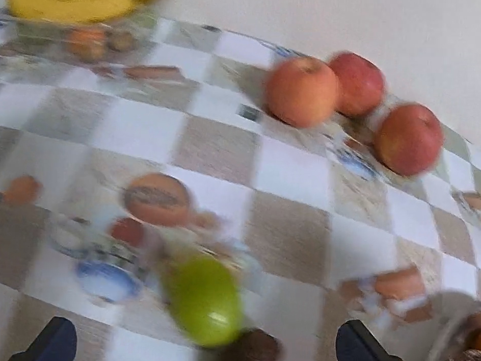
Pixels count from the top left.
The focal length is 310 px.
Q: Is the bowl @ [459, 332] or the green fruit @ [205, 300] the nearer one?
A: The green fruit
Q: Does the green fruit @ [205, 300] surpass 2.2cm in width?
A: Yep
